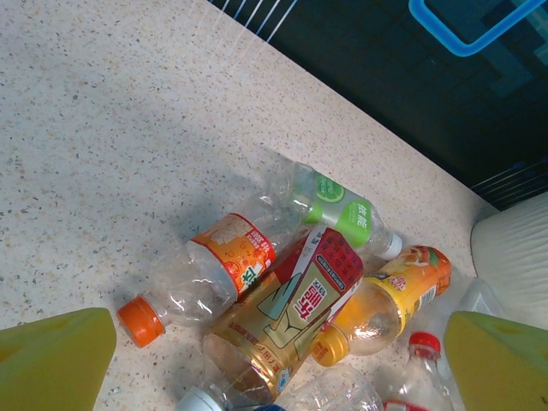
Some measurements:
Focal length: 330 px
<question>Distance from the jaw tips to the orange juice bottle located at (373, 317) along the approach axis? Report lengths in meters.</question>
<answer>0.153 m</answer>
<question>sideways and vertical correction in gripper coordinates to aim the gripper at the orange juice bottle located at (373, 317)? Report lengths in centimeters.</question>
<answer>right: 8.5 cm, down: 15.2 cm</answer>
